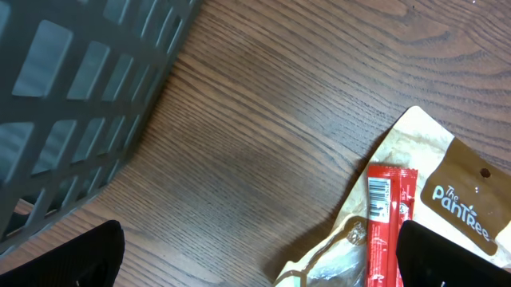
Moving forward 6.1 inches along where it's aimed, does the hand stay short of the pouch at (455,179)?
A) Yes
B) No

B

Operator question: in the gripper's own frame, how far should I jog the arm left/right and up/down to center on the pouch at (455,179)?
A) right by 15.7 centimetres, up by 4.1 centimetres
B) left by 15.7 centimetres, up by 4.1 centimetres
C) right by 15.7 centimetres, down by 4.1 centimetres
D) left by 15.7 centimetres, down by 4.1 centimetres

C

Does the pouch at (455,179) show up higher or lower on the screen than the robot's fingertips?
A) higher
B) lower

A

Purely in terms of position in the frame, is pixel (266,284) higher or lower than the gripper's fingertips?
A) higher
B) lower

B

